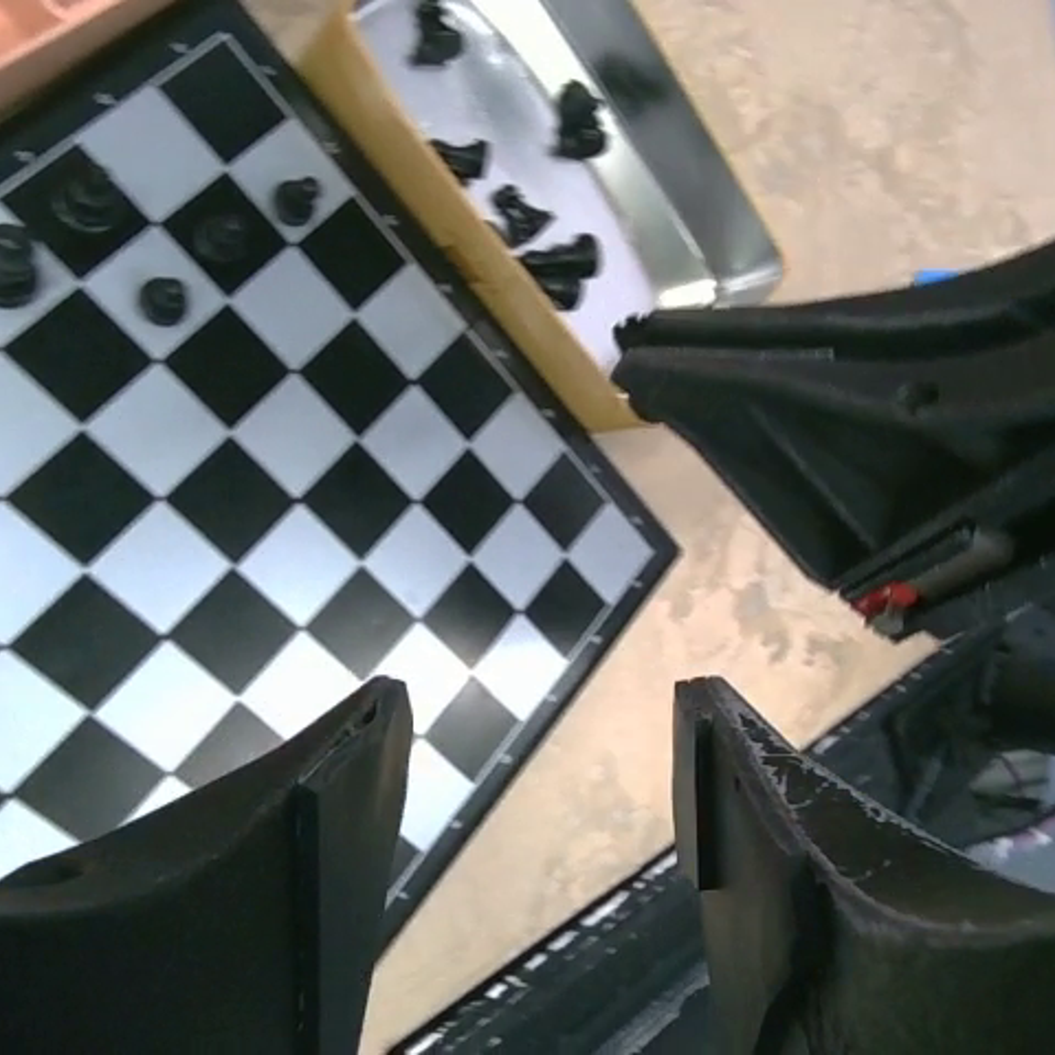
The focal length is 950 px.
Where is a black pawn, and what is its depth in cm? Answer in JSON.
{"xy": [3, 269], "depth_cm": 27.4}
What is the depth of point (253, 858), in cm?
7.8
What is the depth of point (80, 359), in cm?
29.1
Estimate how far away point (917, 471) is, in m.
0.211
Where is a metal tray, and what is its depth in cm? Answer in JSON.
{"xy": [656, 198], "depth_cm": 43.7}
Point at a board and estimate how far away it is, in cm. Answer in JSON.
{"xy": [62, 532], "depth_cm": 28.9}
